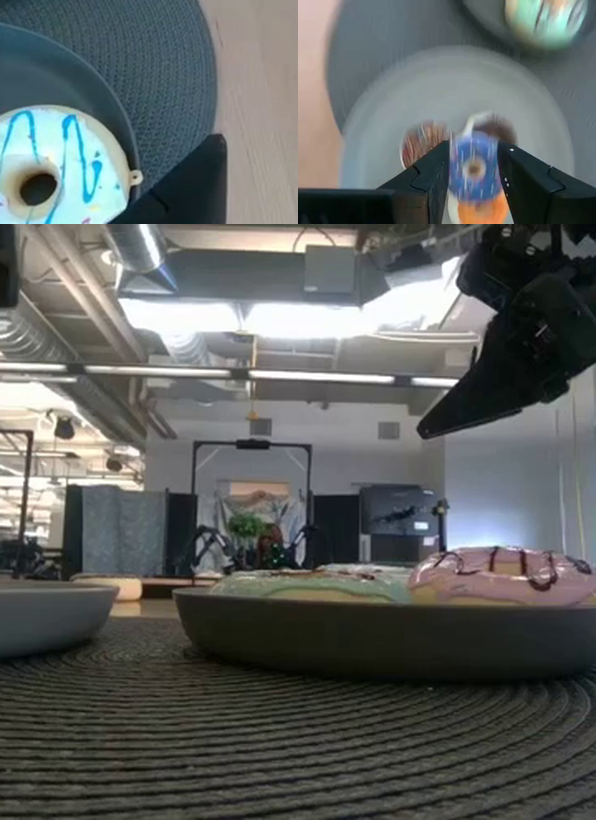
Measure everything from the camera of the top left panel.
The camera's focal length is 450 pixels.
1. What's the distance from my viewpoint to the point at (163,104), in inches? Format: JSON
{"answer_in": 10.6}
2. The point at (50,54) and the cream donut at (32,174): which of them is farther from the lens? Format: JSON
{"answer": "point at (50,54)"}
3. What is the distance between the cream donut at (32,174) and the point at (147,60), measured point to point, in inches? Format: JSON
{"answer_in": 4.0}
